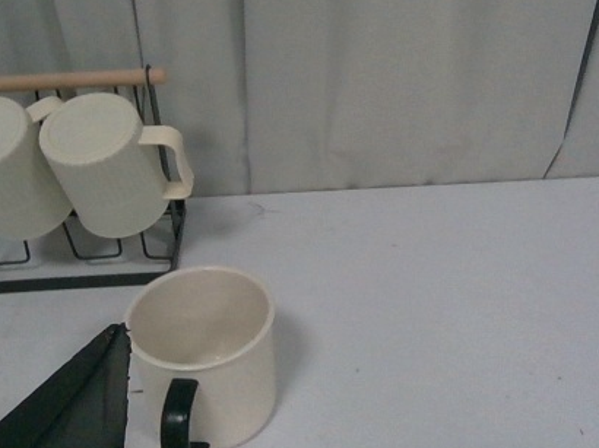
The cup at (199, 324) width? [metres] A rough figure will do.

Approx. 0.08 metres.

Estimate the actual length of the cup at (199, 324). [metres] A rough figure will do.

Approx. 0.12 metres.

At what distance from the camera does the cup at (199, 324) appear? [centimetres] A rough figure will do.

Approx. 43 centimetres.

